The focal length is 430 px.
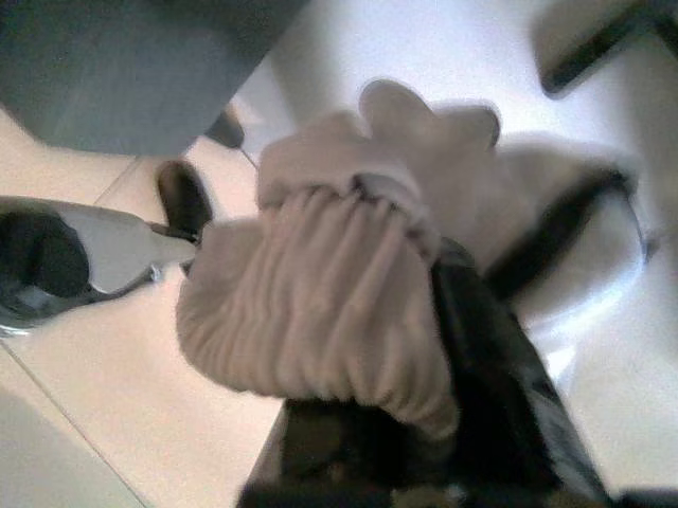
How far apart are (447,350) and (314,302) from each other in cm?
2.1

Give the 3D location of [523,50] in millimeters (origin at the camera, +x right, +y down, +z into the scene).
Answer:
(243, -260, 554)

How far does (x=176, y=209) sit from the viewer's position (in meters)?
0.621

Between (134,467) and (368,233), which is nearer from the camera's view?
(368,233)

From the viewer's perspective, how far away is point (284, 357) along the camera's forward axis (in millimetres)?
59

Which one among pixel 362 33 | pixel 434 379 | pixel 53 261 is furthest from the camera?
pixel 362 33

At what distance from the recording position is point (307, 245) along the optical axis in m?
0.064

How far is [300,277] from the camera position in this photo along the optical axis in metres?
0.062

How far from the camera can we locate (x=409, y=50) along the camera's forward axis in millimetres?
575

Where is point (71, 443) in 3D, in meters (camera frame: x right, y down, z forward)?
(-0.487, 0.357, 0.762)

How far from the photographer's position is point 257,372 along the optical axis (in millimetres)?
60

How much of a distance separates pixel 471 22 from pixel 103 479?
96.0 cm

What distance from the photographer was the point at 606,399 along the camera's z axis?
2.067 ft

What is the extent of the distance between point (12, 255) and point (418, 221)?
0.333m

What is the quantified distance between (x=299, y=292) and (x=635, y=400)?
0.751 meters

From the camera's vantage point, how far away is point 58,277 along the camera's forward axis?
325 millimetres

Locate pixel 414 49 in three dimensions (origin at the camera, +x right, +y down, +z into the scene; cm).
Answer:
(10.2, -27.1, 57.4)

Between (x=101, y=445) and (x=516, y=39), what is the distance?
93.1cm

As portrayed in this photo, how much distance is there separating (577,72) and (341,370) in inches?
24.67

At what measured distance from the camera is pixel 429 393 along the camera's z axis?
0.188 feet

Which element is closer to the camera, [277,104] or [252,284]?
[252,284]

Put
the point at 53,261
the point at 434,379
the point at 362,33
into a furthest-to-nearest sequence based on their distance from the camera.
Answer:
1. the point at 362,33
2. the point at 53,261
3. the point at 434,379

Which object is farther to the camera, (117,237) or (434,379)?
(117,237)
